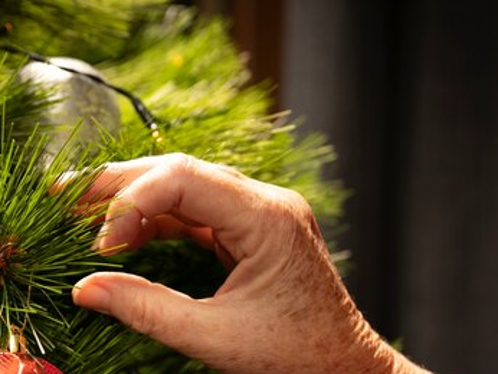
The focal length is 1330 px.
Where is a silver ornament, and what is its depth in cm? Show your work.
Position in the image: (72, 102)
Edges: (38, 61), (100, 143)
Apparent size = sqrt((100 - 38)^2 + (143 - 61)^2) = 103 px
Physical size ≈ 5.9 cm
Distance = focal length * physical size / apparent size = 1330 * 5.9 / 103 = 76.2 cm
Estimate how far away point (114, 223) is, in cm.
68.0
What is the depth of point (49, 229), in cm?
63.8
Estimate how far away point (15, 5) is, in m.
0.862
